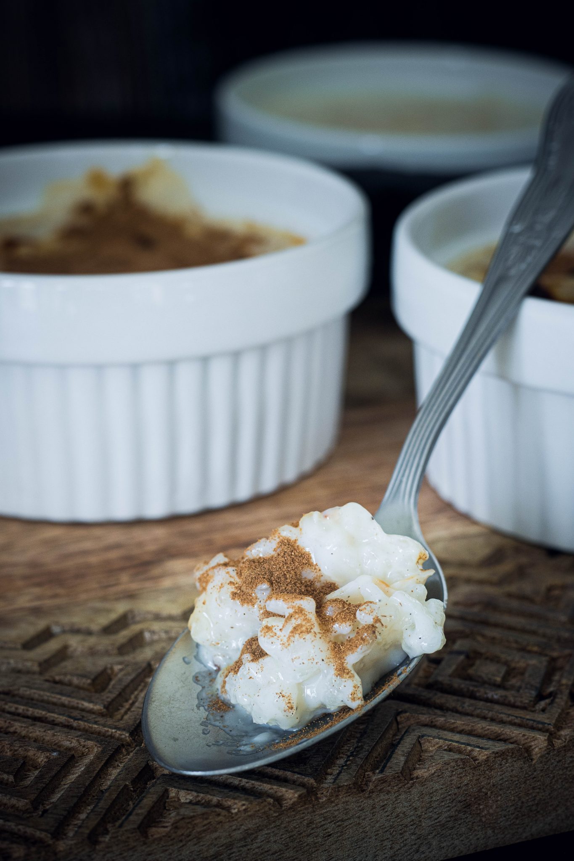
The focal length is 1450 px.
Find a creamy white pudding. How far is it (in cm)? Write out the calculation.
Location: (313, 616)
Edges: (203, 660), (429, 569)
Apparent size = √((429 - 203)² + (660 - 569)²) = 244 px
Actual size ≈ 3.7 cm
Distance = focal length × actual size / apparent size = 1450 × 3.7 / 244 = 22.0 cm
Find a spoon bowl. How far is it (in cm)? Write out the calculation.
Location: (240, 737)
Edges: (144, 734), (418, 662)
Apparent size = √((418 - 144)² + (734 - 662)²) = 283 px
Actual size ≈ 4.2 cm
Distance = focal length × actual size / apparent size = 1450 × 4.2 / 283 = 21.5 cm
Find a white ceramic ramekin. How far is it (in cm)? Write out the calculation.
Location: (392, 80)
Edges: (216, 103), (546, 103)
Apparent size = 546 - 216 = 330 px
Actual size ≈ 9.9 cm
Distance = focal length × actual size / apparent size = 1450 × 9.9 / 330 = 43.5 cm
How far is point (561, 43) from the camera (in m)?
0.489
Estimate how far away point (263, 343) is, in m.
0.284
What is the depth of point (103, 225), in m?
0.344
